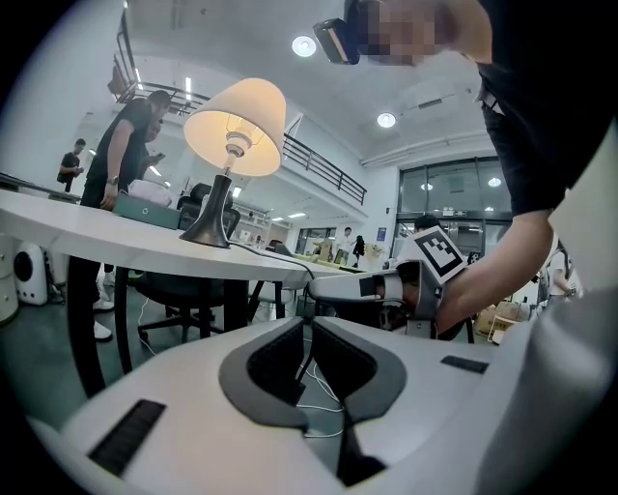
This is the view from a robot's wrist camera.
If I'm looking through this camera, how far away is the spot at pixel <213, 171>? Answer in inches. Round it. Somewhere near 120in.
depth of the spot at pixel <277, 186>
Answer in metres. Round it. It's 3.69m away.
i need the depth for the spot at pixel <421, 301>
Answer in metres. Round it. Its depth is about 0.11m.
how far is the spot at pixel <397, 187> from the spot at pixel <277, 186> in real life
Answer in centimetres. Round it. Estimated: 382cm.
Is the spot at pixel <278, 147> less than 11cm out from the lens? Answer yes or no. no
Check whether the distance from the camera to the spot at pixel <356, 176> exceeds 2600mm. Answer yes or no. yes
